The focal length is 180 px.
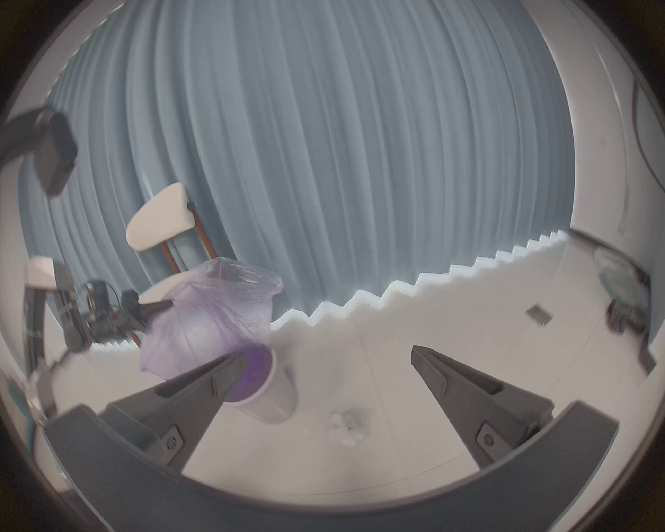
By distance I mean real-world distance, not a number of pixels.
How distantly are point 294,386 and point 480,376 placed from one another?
700 millimetres

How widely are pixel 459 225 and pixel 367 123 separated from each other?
2.141 feet

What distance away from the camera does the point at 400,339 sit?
2.211 feet

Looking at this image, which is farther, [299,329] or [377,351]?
[299,329]

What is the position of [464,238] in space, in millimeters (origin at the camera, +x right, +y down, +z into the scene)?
(711, -150, 824)

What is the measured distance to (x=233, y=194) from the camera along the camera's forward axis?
645mm

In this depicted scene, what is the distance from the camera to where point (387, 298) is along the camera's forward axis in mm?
908

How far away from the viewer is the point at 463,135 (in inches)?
23.09

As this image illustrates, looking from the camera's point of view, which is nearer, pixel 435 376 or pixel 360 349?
pixel 435 376

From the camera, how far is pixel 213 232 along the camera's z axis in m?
0.696

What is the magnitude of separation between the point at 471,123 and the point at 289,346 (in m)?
1.344

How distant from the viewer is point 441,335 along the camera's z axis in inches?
24.70

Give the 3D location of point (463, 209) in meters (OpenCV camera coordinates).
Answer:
(0.653, -0.287, 0.749)

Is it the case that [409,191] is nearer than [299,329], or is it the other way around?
[409,191]

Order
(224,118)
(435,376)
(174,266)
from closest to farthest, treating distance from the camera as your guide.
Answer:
(435,376) → (224,118) → (174,266)

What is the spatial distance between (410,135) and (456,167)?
27.7 centimetres

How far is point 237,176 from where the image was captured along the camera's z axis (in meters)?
0.635

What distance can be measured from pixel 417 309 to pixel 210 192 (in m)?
1.045

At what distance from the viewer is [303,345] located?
0.762m

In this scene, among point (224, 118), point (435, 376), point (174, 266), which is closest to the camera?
point (435, 376)

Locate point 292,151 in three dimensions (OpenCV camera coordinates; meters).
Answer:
(-0.145, -0.427, 0.592)

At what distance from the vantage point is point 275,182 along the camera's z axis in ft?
2.088

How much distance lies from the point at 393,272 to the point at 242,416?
90.9cm
